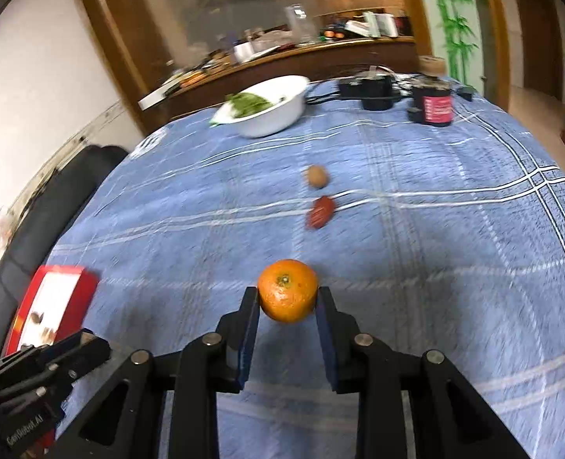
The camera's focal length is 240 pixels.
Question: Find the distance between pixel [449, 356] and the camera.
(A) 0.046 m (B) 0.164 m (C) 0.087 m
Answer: C

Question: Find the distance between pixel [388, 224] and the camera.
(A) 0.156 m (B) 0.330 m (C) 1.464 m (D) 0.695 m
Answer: A

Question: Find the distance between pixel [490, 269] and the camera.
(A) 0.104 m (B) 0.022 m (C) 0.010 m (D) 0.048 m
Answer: A

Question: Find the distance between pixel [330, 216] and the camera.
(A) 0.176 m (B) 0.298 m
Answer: A

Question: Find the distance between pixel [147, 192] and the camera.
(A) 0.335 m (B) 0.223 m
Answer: A

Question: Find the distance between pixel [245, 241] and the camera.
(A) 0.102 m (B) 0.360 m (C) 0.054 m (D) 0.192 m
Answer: D

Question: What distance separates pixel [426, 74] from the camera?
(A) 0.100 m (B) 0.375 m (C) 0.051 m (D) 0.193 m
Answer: D

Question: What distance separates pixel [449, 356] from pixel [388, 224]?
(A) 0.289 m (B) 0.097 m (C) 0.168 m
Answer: B

